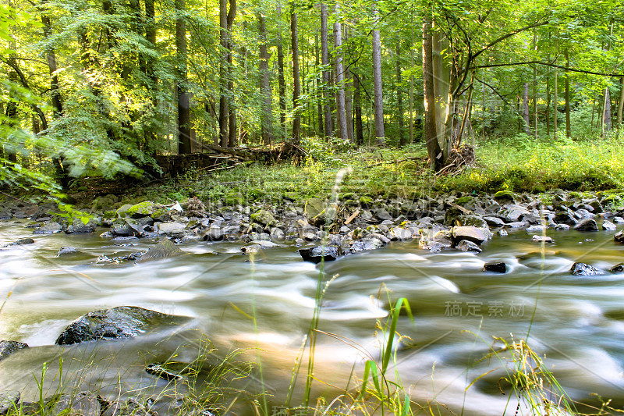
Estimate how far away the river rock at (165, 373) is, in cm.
237.9
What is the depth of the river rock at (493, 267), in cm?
510.4
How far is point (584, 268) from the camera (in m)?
4.680
